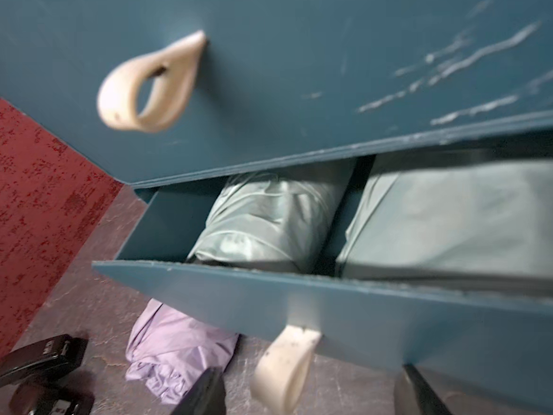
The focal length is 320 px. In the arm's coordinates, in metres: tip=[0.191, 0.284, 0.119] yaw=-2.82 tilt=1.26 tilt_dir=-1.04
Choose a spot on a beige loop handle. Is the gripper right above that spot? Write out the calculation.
Beige loop handle: pixel (284, 369)
Where the gripper would land: (306, 386)
Gap right in the picture ≈ -0.005 m
Gap up in the picture ≈ 0.004 m
Picture right, in the arm's axes = (cos(yaw), sin(yaw)) = (cos(-2.82), sin(-2.82)) = (-0.949, -0.316)
Picture up, in the arm's axes = (-sin(yaw), cos(yaw)) = (0.316, -0.949)
Move = gap right · picture right + gap up · picture up = -0.005 · (-0.949, -0.316) + 0.004 · (0.316, -0.949) = (0.006, -0.002) m
Target = tip + move = (0.191, 0.284) + (0.006, -0.002) = (0.197, 0.282) m
Length of the move = √(0.006² + (-0.002)²) = 0.006 m
Lined up (within 0.02 m)? 0.006 < 0.02, so yes
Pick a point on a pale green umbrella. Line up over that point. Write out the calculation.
Pale green umbrella: pixel (269, 221)
Where the gripper would land: (306, 386)
Gap right in the picture ≈ -0.009 m
Gap up in the picture ≈ 0.054 m
Picture right, in the arm's axes = (cos(yaw), sin(yaw)) = (cos(-2.82), sin(-2.82)) = (-0.949, -0.316)
Picture up, in the arm's axes = (-sin(yaw), cos(yaw)) = (0.316, -0.949)
Move = gap right · picture right + gap up · picture up = -0.009 · (-0.949, -0.316) + 0.054 · (0.316, -0.949) = (0.026, -0.048) m
Target = tip + move = (0.191, 0.284) + (0.026, -0.048) = (0.217, 0.236) m
Length of the move = √(0.026² + (-0.048)²) = 0.055 m
Already lined up (within 0.02 m)? 0.055 ≥ 0.02, so no
